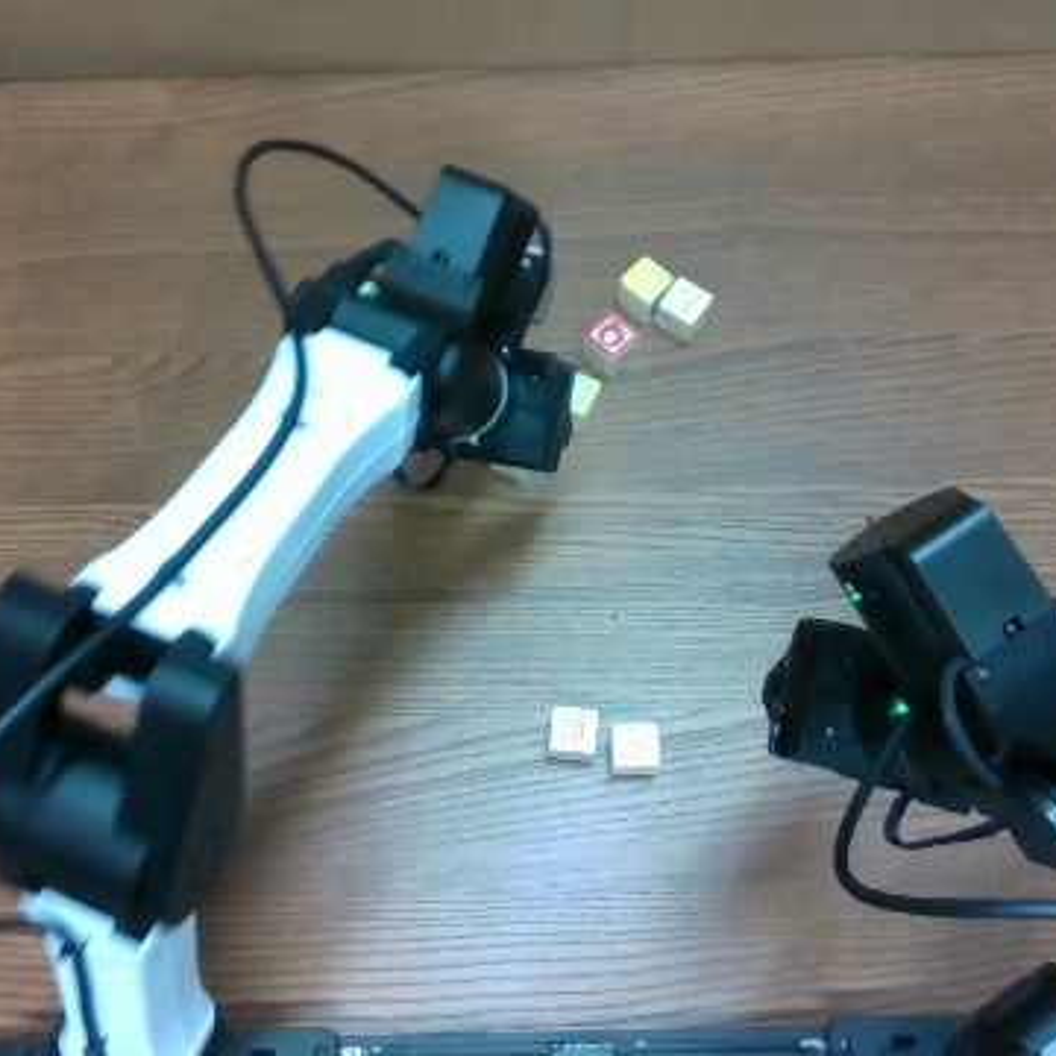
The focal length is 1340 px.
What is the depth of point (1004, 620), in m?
0.480
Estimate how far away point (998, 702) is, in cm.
47.8
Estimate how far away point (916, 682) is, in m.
0.514
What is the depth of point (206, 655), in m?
0.462
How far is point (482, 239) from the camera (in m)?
0.657
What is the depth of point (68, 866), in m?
0.488
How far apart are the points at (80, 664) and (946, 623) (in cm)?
32.3
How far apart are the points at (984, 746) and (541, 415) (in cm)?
34.0
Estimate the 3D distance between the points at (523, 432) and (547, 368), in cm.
3.9
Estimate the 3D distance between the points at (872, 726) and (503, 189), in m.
0.308
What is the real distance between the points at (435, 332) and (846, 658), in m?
0.234
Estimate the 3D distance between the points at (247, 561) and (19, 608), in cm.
8.2
